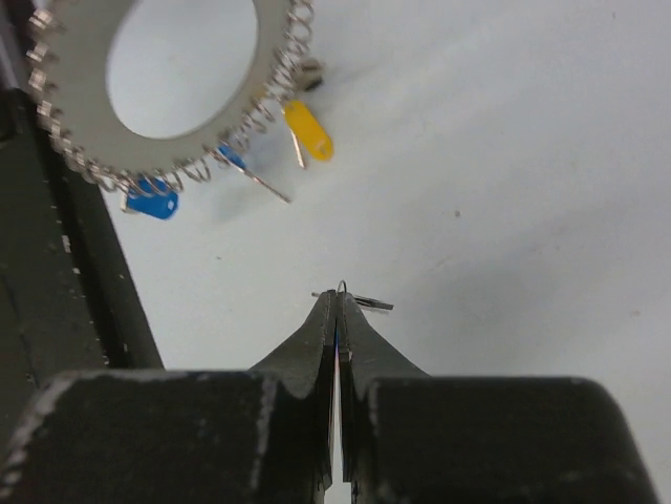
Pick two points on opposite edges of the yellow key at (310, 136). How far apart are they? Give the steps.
True span ≈ 4.5 cm
Edges: (298, 100), (318, 160)
Span in the image = √((318 − 298)² + (160 − 100)²) = 63 px
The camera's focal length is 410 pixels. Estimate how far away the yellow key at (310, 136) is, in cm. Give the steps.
Depth = focal length × true span ÷ span in the image = 410 × 4.5 ÷ 63 = 29.3 cm
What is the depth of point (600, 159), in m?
0.285
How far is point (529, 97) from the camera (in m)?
0.296
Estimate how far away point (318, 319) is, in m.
0.115
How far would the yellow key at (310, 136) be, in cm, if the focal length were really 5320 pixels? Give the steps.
Depth = focal length × true span ÷ span in the image = 5320 × 4.5 ÷ 63 = 380.0 cm
